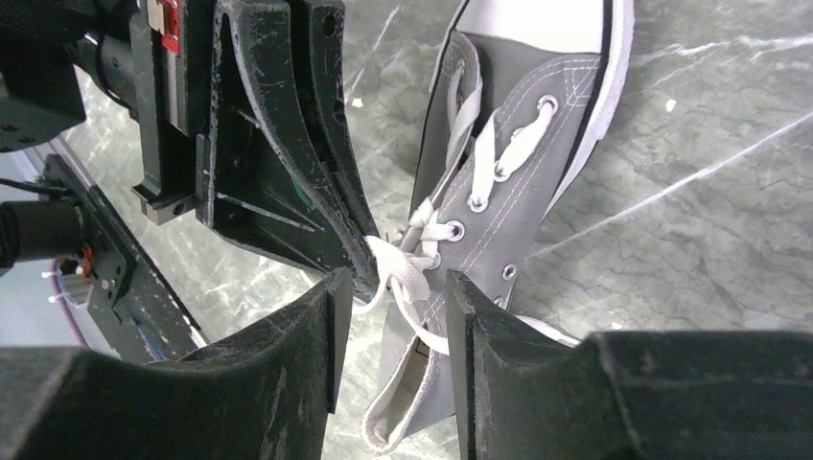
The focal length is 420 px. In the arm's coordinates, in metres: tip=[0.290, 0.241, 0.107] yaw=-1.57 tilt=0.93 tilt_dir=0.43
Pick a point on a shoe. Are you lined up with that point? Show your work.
Shoe: pixel (534, 55)
Spot straight below the gripper: (438, 268)
Offset right in the image ~ 0.036 m
Offset up in the image ~ 0.090 m
Image right, in the arm's axes = (cos(yaw), sin(yaw)) = (cos(-1.57), sin(-1.57)) = (0.001, -1.000)
Image up, in the arm's axes = (-sin(yaw), cos(yaw)) = (1.000, 0.001)
Move = offset right * image right + offset up * image up = 0.036 * (0.001, -1.000) + 0.090 * (1.000, 0.001) = (0.090, -0.036) m
Target = tip + move = (0.290, 0.241) + (0.090, -0.036) = (0.380, 0.205) m
Length of the move = sqrt(0.090**2 + (-0.036)**2) = 0.097 m
Lined up (within 0.02 m)? 0.097 >= 0.02, so no
